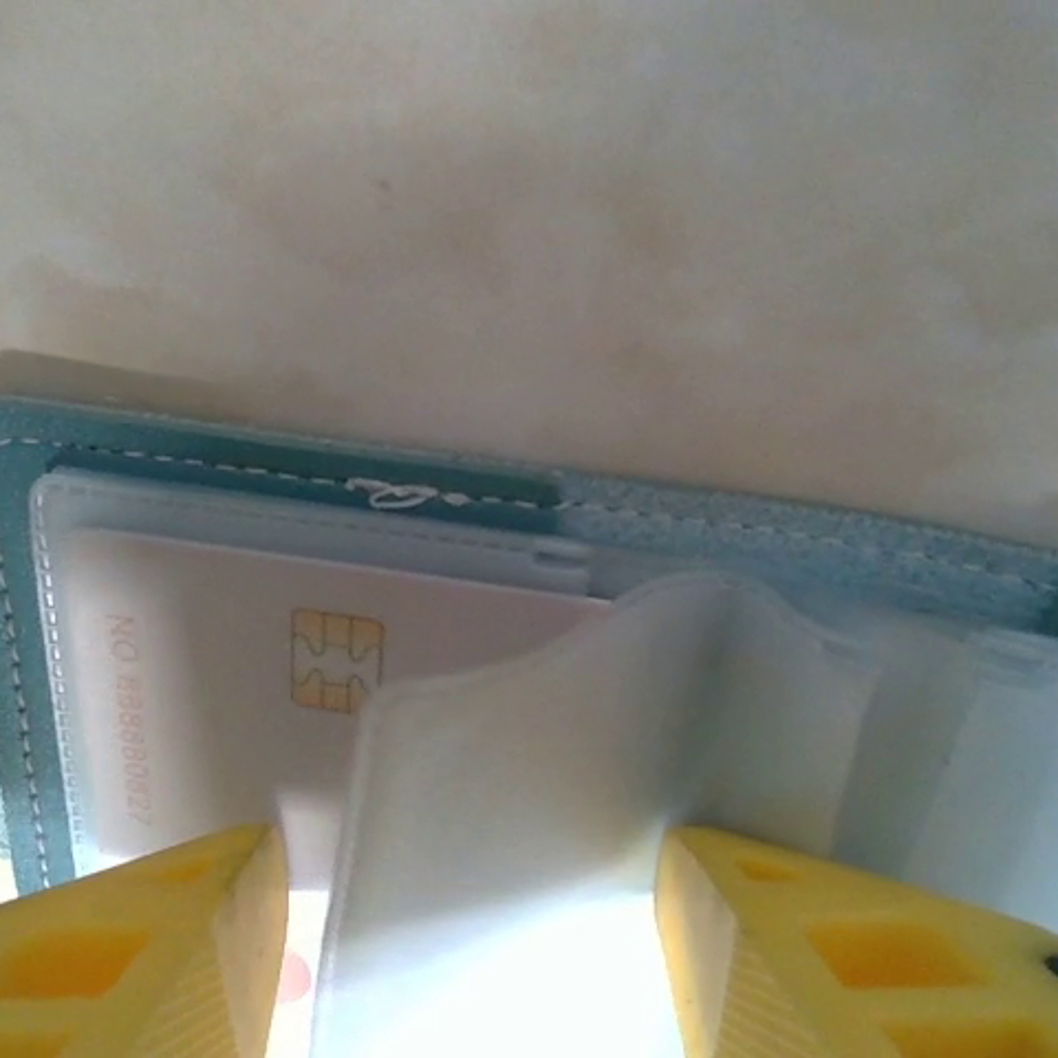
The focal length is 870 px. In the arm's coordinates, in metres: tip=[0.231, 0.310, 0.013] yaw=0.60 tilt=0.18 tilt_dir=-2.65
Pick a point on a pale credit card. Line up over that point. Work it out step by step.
Pale credit card: at (184, 651)
Spot straight below the gripper: (475, 866)
Offset right in the picture ≈ -0.032 m
Offset up in the picture ≈ 0.023 m
Picture right, in the arm's axes = (cos(yaw), sin(yaw)) = (cos(0.60), sin(0.60)) = (0.825, 0.565)
Picture up, in the arm's axes = (-sin(yaw), cos(yaw)) = (-0.565, 0.825)
Move = offset right × picture right + offset up × picture up = -0.032 × (0.825, 0.565) + 0.023 × (-0.565, 0.825) = (-0.039, 0.001) m
Target = tip + move = (0.231, 0.310) + (-0.039, 0.001) = (0.192, 0.311) m
Length of the move = √((-0.039)² + 0.001²) = 0.039 m
Lined up already (within 0.02 m)? 0.039 ≥ 0.02, so no
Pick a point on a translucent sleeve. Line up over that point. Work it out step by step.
Translucent sleeve: at (580, 772)
Spot straight below the gripper: (475, 866)
Offset right in the picture ≈ 0.011 m
Offset up in the picture ≈ 0.014 m
Picture right, in the arm's axes = (cos(yaw), sin(yaw)) = (cos(0.60), sin(0.60)) = (0.825, 0.565)
Picture up, in the arm's axes = (-sin(yaw), cos(yaw)) = (-0.565, 0.825)
Move = offset right × picture right + offset up × picture up = 0.011 × (0.825, 0.565) + 0.014 × (-0.565, 0.825) = (0.001, 0.018) m
Target = tip + move = (0.231, 0.310) + (0.001, 0.018) = (0.232, 0.328) m
Length of the move = √(0.001² + 0.018²) = 0.018 m
Lined up already (within 0.02 m)? 0.018 < 0.02, so yes
